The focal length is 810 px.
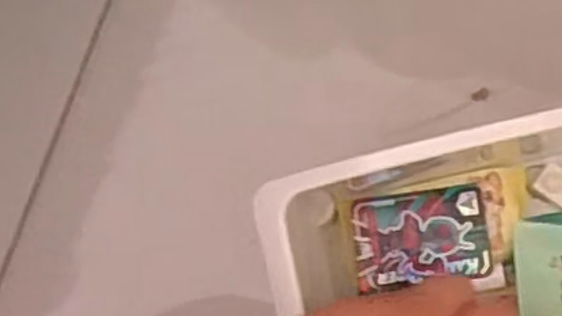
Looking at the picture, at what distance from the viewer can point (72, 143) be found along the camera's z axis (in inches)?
16.79

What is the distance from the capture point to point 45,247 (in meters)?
0.437

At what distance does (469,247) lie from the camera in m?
0.352

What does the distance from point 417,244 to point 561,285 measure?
65 mm

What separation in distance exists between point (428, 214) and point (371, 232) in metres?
0.027

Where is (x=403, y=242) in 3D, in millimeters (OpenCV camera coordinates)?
(55, 37, 358)

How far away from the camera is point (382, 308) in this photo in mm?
274

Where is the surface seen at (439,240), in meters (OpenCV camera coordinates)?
(0.070, 0.037, 0.355)

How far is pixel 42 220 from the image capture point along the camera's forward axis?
425 millimetres

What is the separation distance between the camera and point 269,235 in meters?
0.311

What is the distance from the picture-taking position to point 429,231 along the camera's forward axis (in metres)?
0.357

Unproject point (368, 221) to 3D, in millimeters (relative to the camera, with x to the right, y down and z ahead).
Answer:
(39, 28, 361)

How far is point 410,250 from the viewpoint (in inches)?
14.06

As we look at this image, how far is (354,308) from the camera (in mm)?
277
